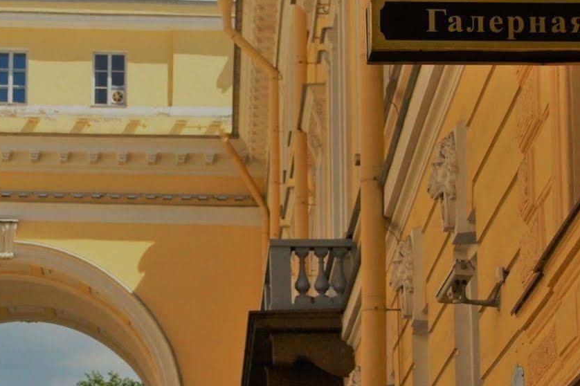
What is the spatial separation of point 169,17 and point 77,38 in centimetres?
157

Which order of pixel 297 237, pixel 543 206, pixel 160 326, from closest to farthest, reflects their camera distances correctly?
pixel 543 206 < pixel 297 237 < pixel 160 326

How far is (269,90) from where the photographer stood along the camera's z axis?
87.1ft

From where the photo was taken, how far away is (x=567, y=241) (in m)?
6.09

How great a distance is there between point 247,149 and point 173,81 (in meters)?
2.36

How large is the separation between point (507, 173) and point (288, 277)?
25.3ft

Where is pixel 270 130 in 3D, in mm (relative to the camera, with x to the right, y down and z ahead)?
(-270, -854, 26562)

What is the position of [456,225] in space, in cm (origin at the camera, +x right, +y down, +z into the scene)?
(77, 15, 908)

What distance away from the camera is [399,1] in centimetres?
455

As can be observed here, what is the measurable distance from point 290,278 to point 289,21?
7.00 m

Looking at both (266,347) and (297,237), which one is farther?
(297,237)

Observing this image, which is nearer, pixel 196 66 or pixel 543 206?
pixel 543 206

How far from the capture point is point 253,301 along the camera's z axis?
30026 mm

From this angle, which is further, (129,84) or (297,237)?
(129,84)

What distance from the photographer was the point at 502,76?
7.92 m

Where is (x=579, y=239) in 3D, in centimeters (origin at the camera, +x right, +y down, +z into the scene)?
(86, 14, 588)

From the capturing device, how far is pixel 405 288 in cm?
1149

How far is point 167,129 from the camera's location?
30953mm

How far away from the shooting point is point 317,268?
20387mm

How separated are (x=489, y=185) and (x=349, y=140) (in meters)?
6.42

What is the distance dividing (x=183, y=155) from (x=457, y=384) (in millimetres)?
21118

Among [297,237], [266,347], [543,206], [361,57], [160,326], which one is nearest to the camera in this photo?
[543,206]

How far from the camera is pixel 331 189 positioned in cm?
1757
